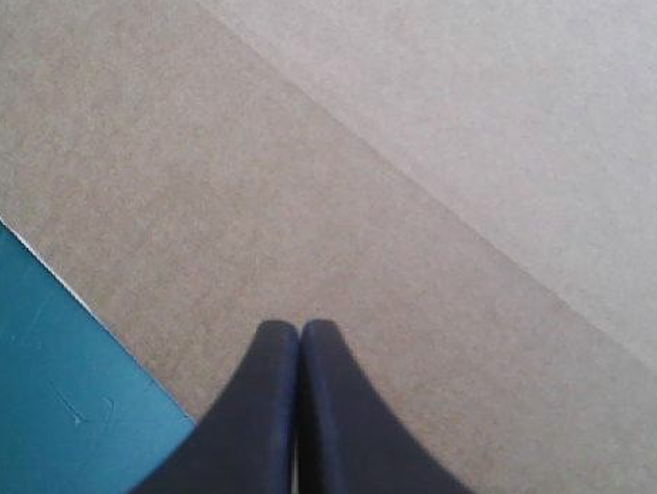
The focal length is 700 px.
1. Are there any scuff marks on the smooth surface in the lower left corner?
Yes, a few light ones.
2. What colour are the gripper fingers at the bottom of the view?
Dark grey, nearly black.
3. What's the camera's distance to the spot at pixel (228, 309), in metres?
0.217 m from the camera.
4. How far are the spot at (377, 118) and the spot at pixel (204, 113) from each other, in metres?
The distance is about 0.058 m.
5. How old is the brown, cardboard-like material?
The photo can't show how old the brown material is.
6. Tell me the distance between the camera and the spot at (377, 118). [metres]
Somewhere near 0.231 m.
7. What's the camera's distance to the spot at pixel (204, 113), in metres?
Roughly 0.231 m from the viewpoint.
